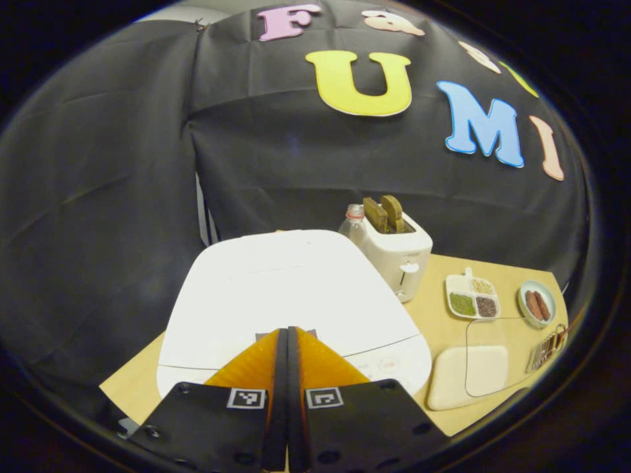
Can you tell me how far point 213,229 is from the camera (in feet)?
3.201

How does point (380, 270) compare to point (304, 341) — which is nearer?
point (304, 341)

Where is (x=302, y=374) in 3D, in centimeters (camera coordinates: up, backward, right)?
(-7.9, -8.5, -0.3)

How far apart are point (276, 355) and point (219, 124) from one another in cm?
86.1

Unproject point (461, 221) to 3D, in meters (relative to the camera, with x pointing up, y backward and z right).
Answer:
(0.063, -0.641, 0.549)

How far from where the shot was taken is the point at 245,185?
0.759 m

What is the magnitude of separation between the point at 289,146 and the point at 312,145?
80 millimetres

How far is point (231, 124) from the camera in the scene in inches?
25.29

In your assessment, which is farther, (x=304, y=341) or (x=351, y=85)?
(x=351, y=85)

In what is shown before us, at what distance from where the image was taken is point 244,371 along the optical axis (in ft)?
0.274

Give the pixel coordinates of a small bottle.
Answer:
[352, 223]

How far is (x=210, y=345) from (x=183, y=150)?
0.822m

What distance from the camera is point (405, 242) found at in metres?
0.398

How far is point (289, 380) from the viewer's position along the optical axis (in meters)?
0.078

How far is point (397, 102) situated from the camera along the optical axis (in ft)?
1.652

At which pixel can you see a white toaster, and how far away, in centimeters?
(394, 253), 38.8 centimeters

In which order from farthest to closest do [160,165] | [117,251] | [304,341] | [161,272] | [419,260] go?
[161,272] > [160,165] > [117,251] > [419,260] > [304,341]

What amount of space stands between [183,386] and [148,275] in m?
0.786

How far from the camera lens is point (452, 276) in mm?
505

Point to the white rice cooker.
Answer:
(285, 289)
